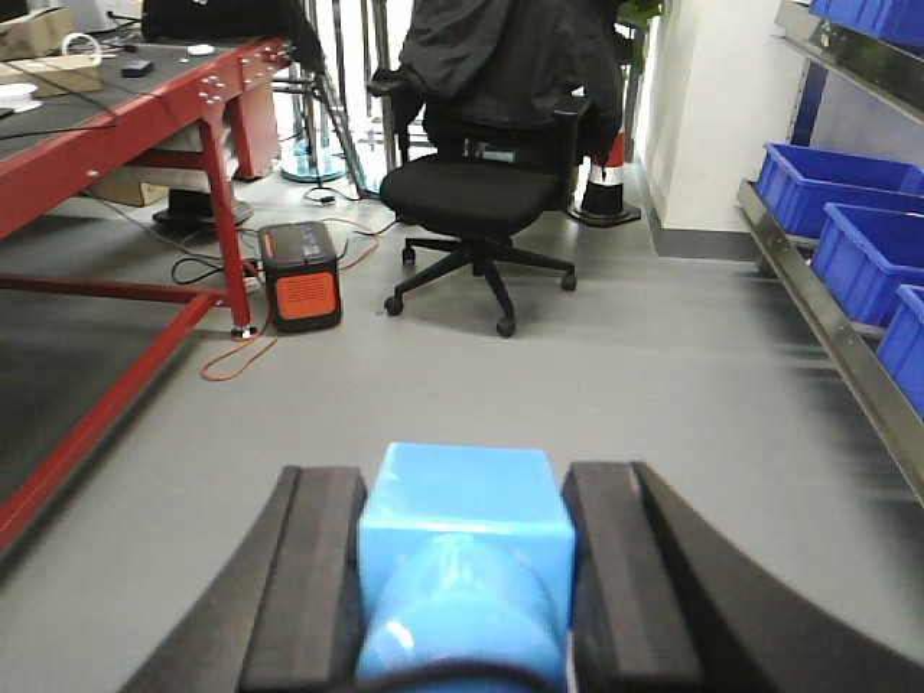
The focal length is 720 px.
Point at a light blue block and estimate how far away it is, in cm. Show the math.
Position in the image: (462, 555)
Opposite edges: (360, 562), (573, 571)
Size in pixels = sqrt((573 - 360)^2 + (571 - 562)^2) = 213 px
Actual size: about 2.9 cm
Distance = focal length * actual size / size in pixels = 720 * 2.9 / 213 = 9.8 cm
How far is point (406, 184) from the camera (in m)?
2.175
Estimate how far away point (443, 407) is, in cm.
190.7
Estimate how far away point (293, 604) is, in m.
0.082
